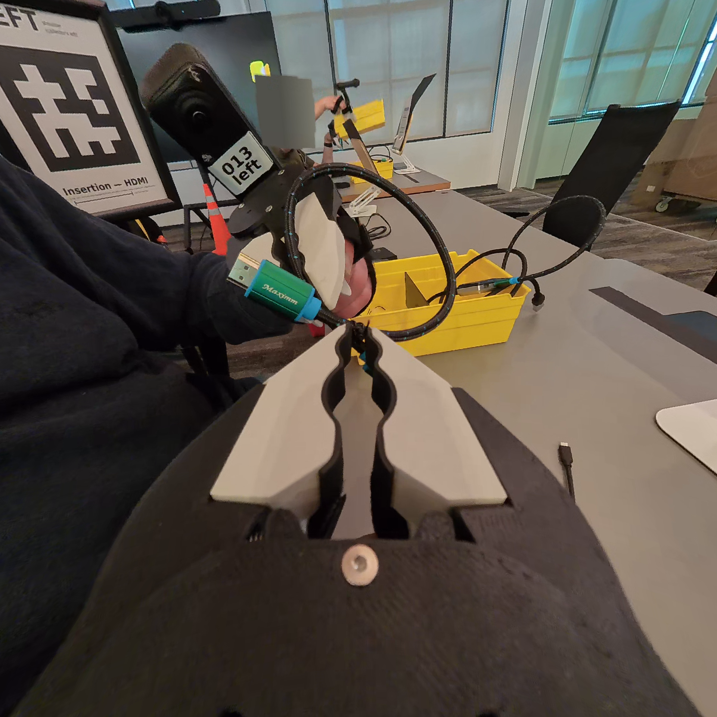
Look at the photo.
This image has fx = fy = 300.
<question>Let me know whether point (196,27) is farther from the camera than 1m.
A. No B. Yes</question>
<answer>B</answer>
<question>How far does the camera sit from point (129,90)?
A. 0.25m B. 1.20m C. 0.55m</question>
<answer>C</answer>
<question>I'd like the distance from the camera to point (674,227).
A. 5.38m B. 2.74m</question>
<answer>B</answer>
<question>distance camera point (84,244)
A. 0.16m B. 0.08m C. 0.32m</question>
<answer>C</answer>
